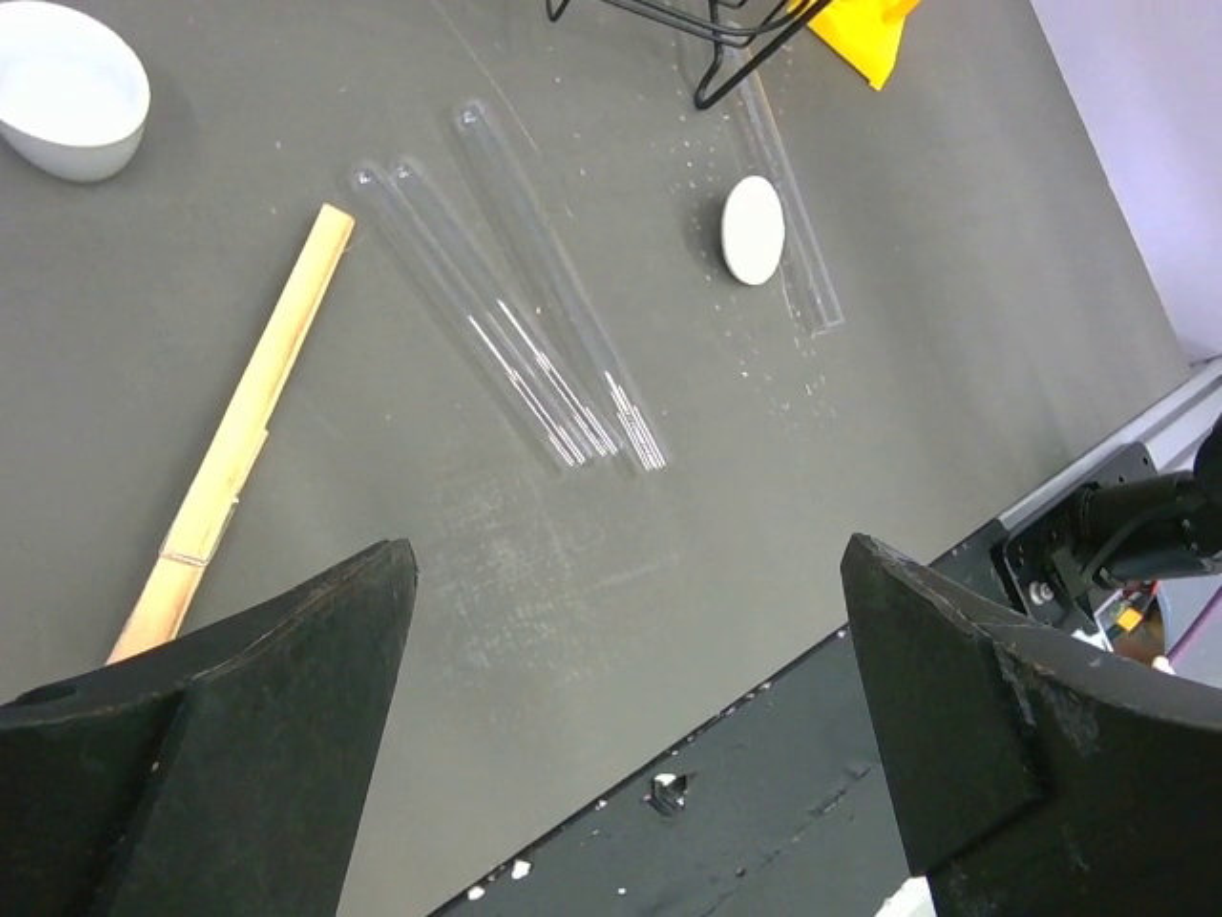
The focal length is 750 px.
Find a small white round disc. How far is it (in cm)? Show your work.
Pixel: (753, 218)
Edge pixels: (753, 176), (753, 285)
Apparent size = 285 − 176 = 109 px
Actual size ≈ 5.3 cm
Depth = focal length × actual size ÷ apparent size = 750 × 5.3 ÷ 109 = 36.5 cm
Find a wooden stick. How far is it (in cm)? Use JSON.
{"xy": [205, 511], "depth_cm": 23.2}
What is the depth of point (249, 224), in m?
0.272
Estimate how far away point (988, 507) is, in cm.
44.6
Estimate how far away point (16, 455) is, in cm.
22.4
